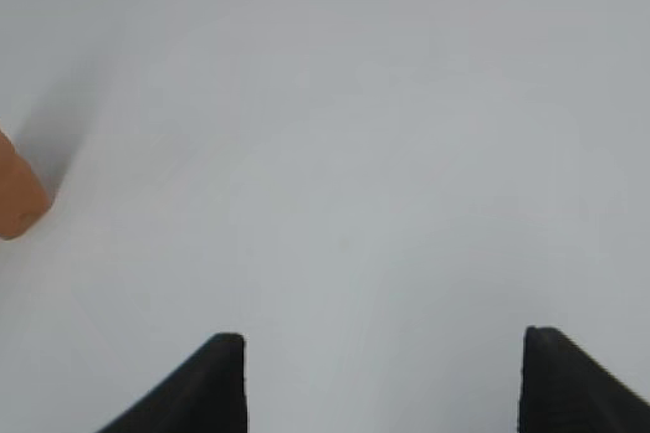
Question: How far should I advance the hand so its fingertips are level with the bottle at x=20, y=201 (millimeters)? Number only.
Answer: 323

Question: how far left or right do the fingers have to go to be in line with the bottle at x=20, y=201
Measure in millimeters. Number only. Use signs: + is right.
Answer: -255

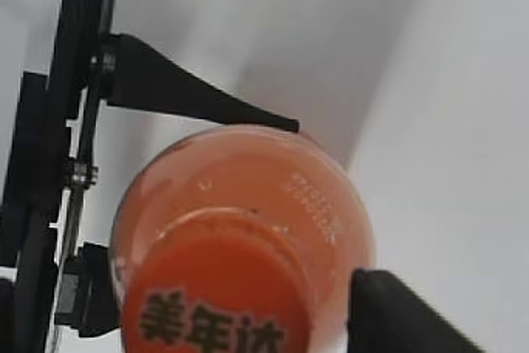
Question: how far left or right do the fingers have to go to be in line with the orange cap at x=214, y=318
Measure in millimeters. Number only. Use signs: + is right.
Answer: +4

